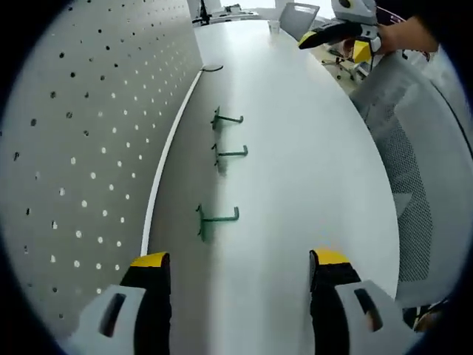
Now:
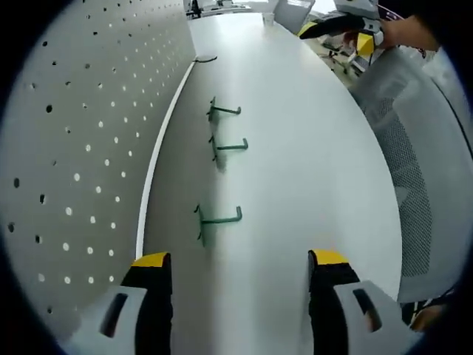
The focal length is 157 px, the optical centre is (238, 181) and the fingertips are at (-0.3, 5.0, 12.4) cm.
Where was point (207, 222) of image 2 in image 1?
[207, 220]
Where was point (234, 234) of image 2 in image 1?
[232, 232]
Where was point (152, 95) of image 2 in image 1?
[161, 104]
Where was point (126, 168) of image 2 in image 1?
[136, 170]
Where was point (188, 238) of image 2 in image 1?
[189, 235]
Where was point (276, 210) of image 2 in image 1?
[272, 211]
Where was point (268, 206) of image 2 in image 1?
[265, 208]
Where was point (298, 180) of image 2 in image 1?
[294, 184]
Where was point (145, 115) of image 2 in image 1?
[155, 123]
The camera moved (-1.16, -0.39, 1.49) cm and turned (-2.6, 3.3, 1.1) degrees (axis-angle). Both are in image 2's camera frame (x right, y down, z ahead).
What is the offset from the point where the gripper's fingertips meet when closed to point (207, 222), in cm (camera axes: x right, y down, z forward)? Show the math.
Same point in image 1: (207, 220)
Lens distortion: small
With the camera's turn undone = (207, 220) rotated by (2.6, -3.3, -1.1) degrees = (199, 214)
Disparity in x = 199 - 207 = -8 px, too small to triangulate
Estimated depth ~ 15.3 cm
Right of the camera ~ -3.2 cm
Down from the camera ~ 4.2 cm
Offset = (right, down, depth) - fingertips = (-3.2, 4.2, 15.3) - (-0.3, 5.0, 12.4) = (-2.9, -0.8, 2.9) cm
Is that point where the fingertips would close? no
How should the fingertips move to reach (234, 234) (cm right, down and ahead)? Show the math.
Same point in image 1: (232, 232)
Lens distortion: too large to triangulate
Estimated depth ~ 14.8 cm
Right of the camera ~ -0.4 cm
Down from the camera ~ 5.3 cm
Offset = (right, down, depth) - fingertips = (-0.4, 5.3, 14.8) - (-0.3, 5.0, 12.4) = (-0.1, 0.3, 2.4) cm
Is that point where the fingertips would close? no
